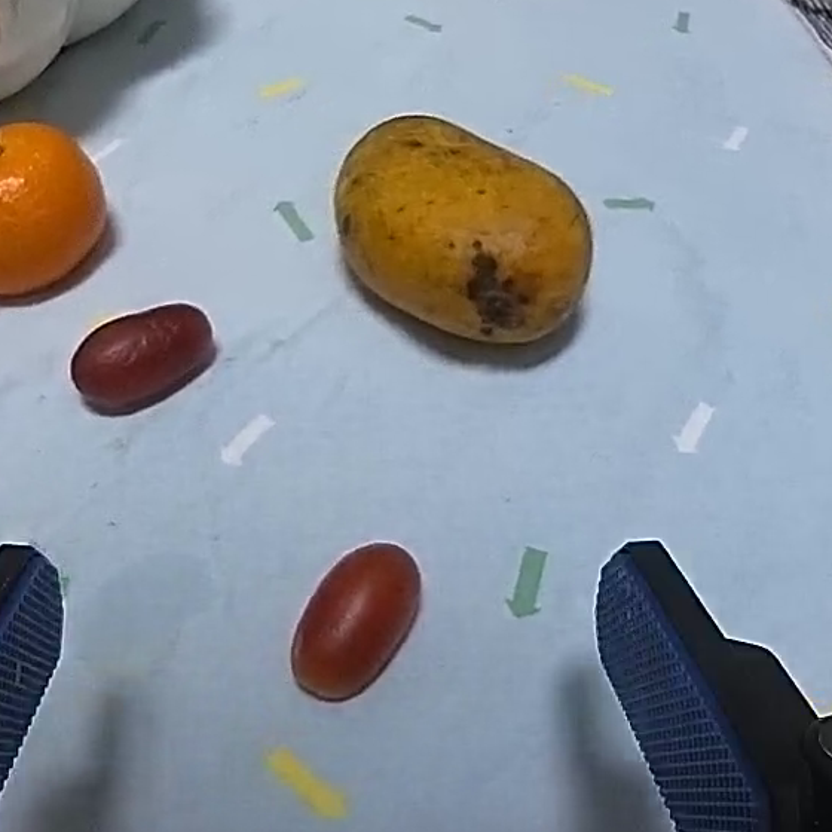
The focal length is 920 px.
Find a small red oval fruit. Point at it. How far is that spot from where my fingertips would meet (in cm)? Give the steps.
Where the fingertips would meet: pixel (334, 564), depth ~ 12.9 cm
Small red oval fruit: pixel (358, 612), depth ~ 15.2 cm
Ahead = object depth - fingertip depth = 15.2 - 12.9 = 2.3 cm
Right of the fingertips ~ 0.4 cm
Down from the fingertips ~ 1.5 cm
Distance = sqrt(ahead**2 + right**2 + down**2) = sqrt(2.3**2 + 0.4**2 + 1.5**2) = 2.8 cm
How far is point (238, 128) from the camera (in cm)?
27.4
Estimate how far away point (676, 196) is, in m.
0.238
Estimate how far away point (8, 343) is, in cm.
21.8
